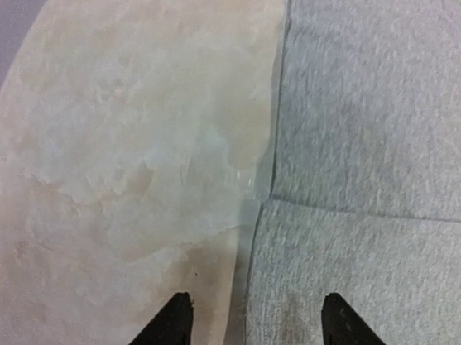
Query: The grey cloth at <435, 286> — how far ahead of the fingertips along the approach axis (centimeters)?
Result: 3.6
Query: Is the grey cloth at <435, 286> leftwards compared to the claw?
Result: No
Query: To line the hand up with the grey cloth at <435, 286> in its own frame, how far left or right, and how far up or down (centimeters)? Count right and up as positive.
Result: 11.6, -4.7
